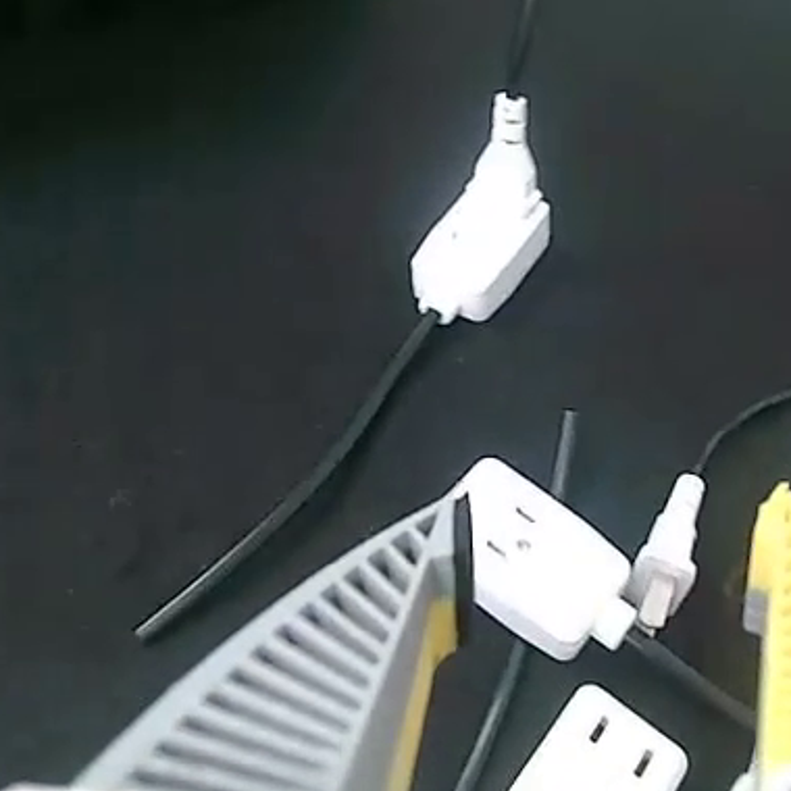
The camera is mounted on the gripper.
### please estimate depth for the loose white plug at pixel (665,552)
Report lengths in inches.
9.5 inches

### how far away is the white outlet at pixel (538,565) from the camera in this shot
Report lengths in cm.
23.5 centimetres

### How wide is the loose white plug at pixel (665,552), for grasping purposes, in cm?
1.3 centimetres

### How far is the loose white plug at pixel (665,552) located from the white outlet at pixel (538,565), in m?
0.033 metres

